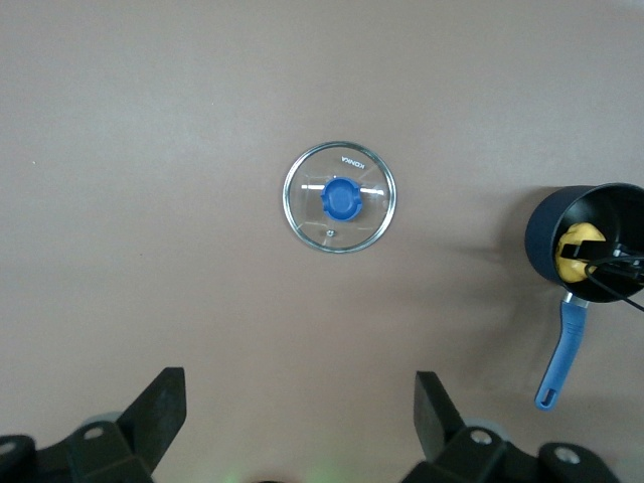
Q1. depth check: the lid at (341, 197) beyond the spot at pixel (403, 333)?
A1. No.

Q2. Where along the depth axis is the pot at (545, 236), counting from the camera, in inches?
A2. 22.0in.

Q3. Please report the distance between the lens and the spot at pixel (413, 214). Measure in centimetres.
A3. 61.5cm.

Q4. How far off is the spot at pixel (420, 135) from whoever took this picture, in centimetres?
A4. 59.5cm.

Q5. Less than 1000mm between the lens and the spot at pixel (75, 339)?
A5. Yes.

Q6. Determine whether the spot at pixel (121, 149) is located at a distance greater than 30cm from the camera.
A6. Yes.

